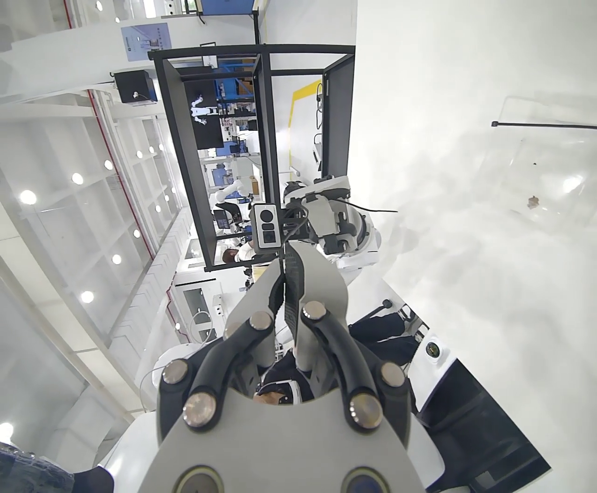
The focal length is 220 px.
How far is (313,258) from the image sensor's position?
106 mm

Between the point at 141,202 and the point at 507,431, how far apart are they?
18.123ft

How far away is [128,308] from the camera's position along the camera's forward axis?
384.4cm

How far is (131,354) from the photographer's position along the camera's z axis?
3529 millimetres

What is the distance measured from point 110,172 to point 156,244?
64.95 inches

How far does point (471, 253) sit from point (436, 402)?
625 millimetres

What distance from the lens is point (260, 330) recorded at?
8.0 centimetres

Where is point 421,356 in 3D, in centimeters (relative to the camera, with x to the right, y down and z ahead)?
(40.9, 33.9, 69.5)

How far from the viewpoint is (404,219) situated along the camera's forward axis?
401mm

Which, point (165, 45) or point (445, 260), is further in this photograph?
point (165, 45)

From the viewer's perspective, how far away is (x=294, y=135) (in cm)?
309.7

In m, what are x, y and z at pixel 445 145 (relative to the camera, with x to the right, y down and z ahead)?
(0.212, -0.141, 0.293)

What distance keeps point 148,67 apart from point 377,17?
4513 mm

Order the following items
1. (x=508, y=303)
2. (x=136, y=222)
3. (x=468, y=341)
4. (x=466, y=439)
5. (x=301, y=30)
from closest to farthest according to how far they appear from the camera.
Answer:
(x=508, y=303) < (x=468, y=341) < (x=466, y=439) < (x=301, y=30) < (x=136, y=222)

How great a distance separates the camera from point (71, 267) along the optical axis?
9.502 ft

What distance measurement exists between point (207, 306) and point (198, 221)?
191.38 inches

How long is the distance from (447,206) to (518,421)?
284mm

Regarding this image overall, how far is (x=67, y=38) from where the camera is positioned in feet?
9.09

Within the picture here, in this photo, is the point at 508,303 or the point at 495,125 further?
the point at 508,303

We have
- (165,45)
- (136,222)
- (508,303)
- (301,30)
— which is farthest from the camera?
(136,222)

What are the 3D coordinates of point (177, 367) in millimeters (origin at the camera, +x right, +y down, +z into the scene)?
(-35, 37, 70)

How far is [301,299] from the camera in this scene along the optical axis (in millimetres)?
96
